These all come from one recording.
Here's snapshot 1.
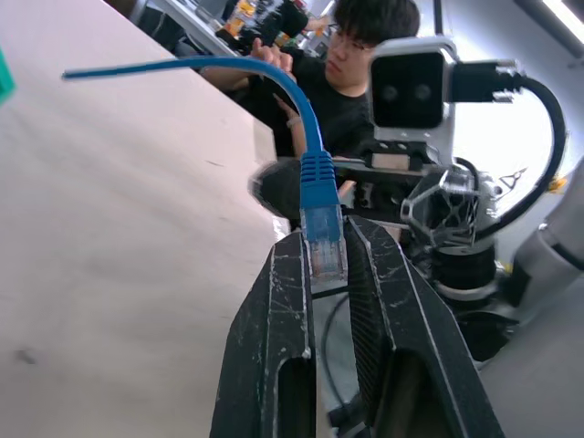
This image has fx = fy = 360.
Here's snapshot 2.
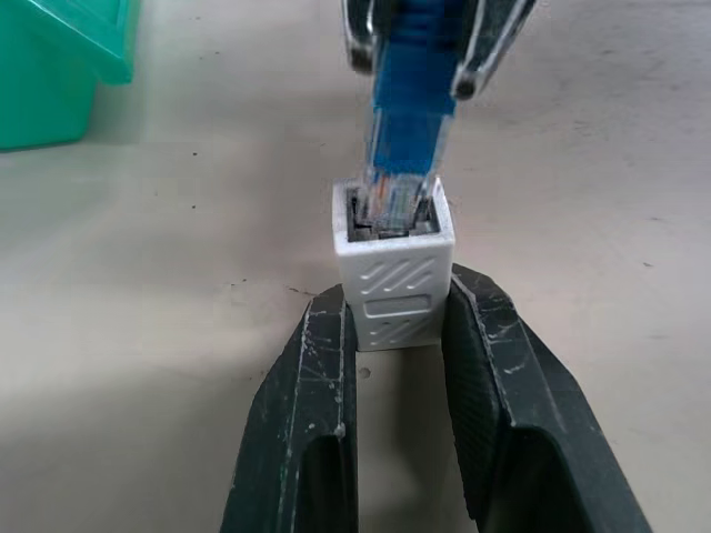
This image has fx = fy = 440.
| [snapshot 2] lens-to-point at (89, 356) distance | 9.6 centimetres |
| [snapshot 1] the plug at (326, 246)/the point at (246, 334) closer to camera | the point at (246, 334) |
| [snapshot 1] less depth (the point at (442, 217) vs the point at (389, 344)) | the point at (389, 344) |
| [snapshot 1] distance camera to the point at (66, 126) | 27.1 centimetres |
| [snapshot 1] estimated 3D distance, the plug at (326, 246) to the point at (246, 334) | 3.7 centimetres |
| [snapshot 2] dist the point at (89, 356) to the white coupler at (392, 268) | 7.1 centimetres |
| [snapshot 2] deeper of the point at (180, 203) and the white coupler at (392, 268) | the point at (180, 203) |
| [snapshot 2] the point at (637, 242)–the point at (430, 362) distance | 6.2 centimetres |
